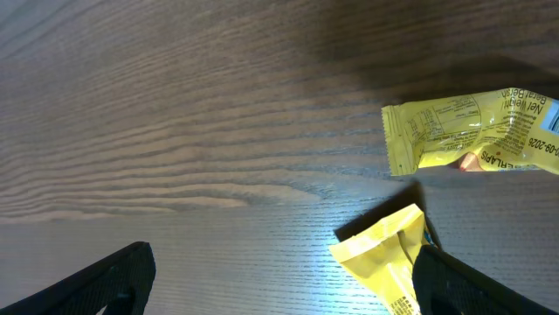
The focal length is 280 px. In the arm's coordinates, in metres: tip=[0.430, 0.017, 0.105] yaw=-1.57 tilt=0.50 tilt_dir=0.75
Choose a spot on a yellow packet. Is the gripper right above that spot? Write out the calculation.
Yellow packet: at (498, 125)
Going straight down, the gripper lands at: (335, 190)
Offset right in the image ≈ 0.086 m
Offset up in the image ≈ 0.046 m
Image right, in the arm's axes = (cos(yaw), sin(yaw)) = (cos(-1.57), sin(-1.57)) = (0.001, -1.000)
Image up, in the arm's axes = (-sin(yaw), cos(yaw)) = (1.000, 0.001)
Move = offset right × image right + offset up × image up = 0.086 × (0.001, -1.000) + 0.046 × (1.000, 0.001) = (0.046, -0.086) m
New position = tip + move = (0.430, 0.017) + (0.046, -0.086) = (0.476, -0.069) m
Length of the move = √(0.046² + (-0.086)²) = 0.098 m
Lined up (within 0.02 m)? 0.098 ≥ 0.02, so no
